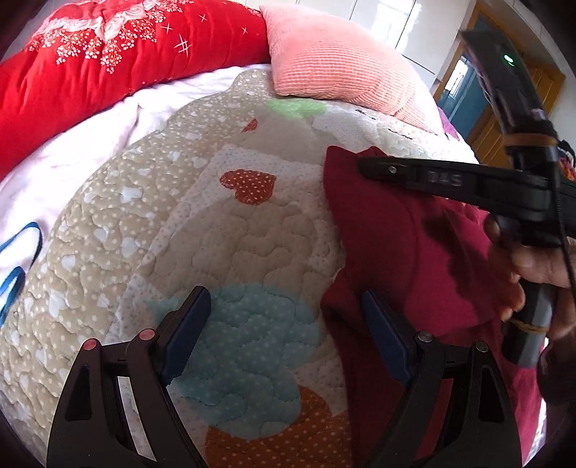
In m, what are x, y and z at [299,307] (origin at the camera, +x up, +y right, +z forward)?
(-0.041, 0.008, 0.123)

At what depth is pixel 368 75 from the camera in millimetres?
276

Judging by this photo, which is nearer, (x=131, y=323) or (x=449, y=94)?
(x=131, y=323)

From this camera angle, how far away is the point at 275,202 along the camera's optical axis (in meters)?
0.167

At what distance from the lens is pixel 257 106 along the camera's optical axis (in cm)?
26.2

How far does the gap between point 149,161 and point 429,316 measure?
0.248m

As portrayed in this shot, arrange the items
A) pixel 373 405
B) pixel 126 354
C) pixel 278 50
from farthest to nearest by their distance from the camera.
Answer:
pixel 278 50 → pixel 373 405 → pixel 126 354

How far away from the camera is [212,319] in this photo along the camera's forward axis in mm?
109

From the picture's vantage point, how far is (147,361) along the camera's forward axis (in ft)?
0.181

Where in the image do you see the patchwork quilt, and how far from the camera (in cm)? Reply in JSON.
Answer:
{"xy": [223, 230], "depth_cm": 14.2}

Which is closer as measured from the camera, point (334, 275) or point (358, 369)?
point (358, 369)

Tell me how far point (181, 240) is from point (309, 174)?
0.125m

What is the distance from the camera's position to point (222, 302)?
0.378 ft

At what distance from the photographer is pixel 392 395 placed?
8.8cm

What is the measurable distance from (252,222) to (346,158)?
0.101m

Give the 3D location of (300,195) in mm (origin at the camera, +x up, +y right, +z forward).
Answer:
(33, 12, 178)

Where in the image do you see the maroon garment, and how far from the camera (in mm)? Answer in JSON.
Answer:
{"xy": [413, 252], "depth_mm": 137}

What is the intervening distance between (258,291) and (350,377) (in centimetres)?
7.2

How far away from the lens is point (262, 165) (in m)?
0.190

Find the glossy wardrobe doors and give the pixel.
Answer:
(389, 21)
